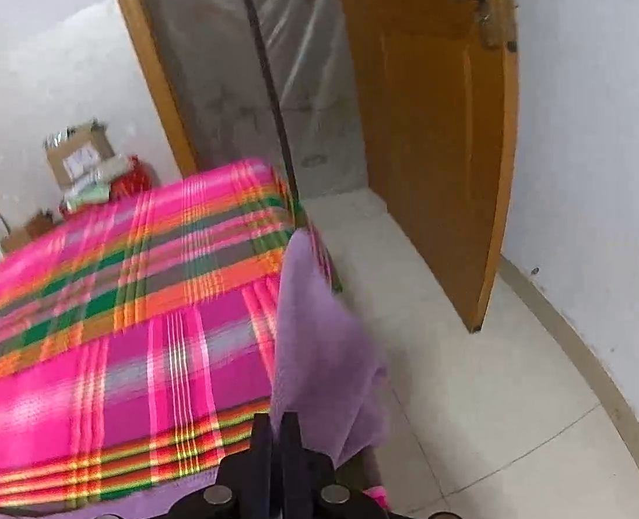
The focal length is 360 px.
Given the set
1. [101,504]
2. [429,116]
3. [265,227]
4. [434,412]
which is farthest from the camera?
[429,116]

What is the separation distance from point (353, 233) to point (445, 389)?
827 mm

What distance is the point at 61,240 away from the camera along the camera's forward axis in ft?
1.344

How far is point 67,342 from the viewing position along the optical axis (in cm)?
24.3

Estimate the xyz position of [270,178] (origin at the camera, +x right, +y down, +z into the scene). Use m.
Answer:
(-0.057, -0.100, 0.426)

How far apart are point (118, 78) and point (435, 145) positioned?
41.89 inches

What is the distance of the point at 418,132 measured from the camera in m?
1.106

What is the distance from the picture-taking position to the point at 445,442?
30.97 inches

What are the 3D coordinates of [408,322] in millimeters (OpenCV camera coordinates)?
(290, 197, 1123)

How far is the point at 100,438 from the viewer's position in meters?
0.168

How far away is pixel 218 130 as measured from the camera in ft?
4.913

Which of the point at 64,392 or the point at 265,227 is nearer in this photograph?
the point at 64,392

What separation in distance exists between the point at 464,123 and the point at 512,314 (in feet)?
2.118

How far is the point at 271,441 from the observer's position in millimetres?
97

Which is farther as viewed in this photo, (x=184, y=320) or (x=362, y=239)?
(x=362, y=239)

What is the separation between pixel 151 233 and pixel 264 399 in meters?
0.260

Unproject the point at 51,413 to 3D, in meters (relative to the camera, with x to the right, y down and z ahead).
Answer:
(-0.191, 0.103, 0.185)

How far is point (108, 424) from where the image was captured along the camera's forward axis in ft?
0.580

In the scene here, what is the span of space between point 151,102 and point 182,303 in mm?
1134

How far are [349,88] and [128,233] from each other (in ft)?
4.869

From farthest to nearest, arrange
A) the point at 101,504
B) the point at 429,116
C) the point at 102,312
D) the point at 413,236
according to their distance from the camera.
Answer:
the point at 413,236, the point at 429,116, the point at 102,312, the point at 101,504

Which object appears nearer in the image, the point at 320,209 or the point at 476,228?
the point at 476,228

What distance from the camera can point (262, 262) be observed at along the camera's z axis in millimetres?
284
